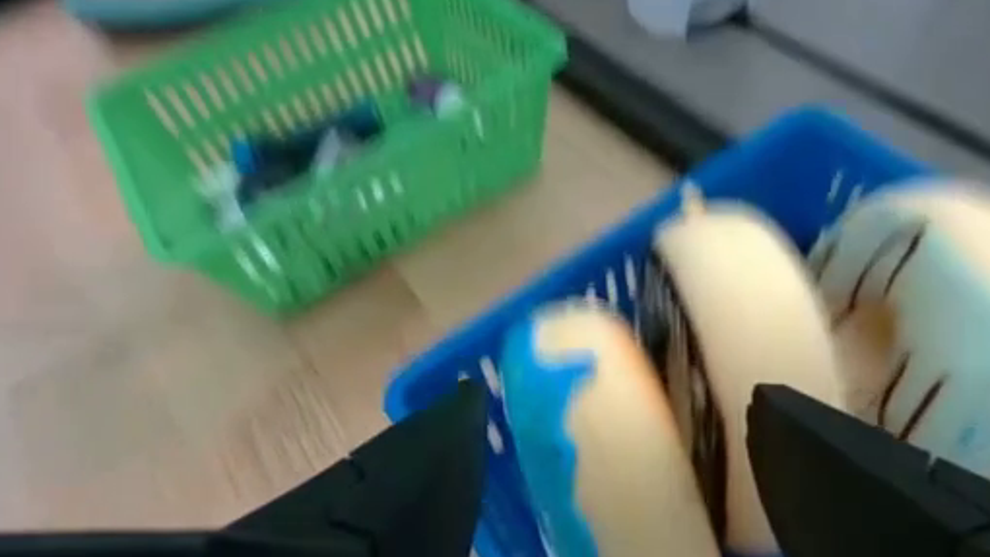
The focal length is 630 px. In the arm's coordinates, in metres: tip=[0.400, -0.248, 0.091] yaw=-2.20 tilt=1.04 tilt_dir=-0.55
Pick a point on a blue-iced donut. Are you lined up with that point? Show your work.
Blue-iced donut: pixel (598, 468)
Where the gripper would land if lowered straight down: (616, 409)
Error right in the image ≈ -0.004 m
Error up in the image ≈ -0.009 m
Image right, in the arm's axes = (cos(yaw), sin(yaw)) = (cos(-2.20), sin(-2.20)) = (-0.589, -0.808)
Image up, in the arm's axes = (-sin(yaw), cos(yaw)) = (0.808, -0.589)
Move = error right * image right + error up * image up = -0.004 * (-0.589, -0.808) + (-0.009) * (0.808, -0.589) = (-0.005, 0.009) m
Goal = tip + move = (0.400, -0.248) + (-0.005, 0.009) = (0.395, -0.239) m
Length of the move = sqrt((-0.005)^2 + 0.009^2) = 0.010 m
Lined up (within 0.02 m)? 0.010 < 0.02, so yes
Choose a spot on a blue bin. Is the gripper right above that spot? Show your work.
Blue bin: pixel (814, 165)
Where the gripper would land if lowered straight down: (616, 409)
Error right in the image ≈ 0.062 m
Error up in the image ≈ 0.095 m
Image right, in the arm's axes = (cos(yaw), sin(yaw)) = (cos(-2.20), sin(-2.20)) = (-0.589, -0.808)
Image up, in the arm's axes = (-sin(yaw), cos(yaw)) = (0.808, -0.589)
Move = error right * image right + error up * image up = 0.062 * (-0.589, -0.808) + 0.095 * (0.808, -0.589) = (0.040, -0.106) m
Goal = tip + move = (0.400, -0.248) + (0.040, -0.106) = (0.440, -0.354) m
Length of the move = sqrt(0.040^2 + (-0.106)^2) = 0.113 m
Lined up (within 0.02 m)? 0.113 >= 0.02, so no
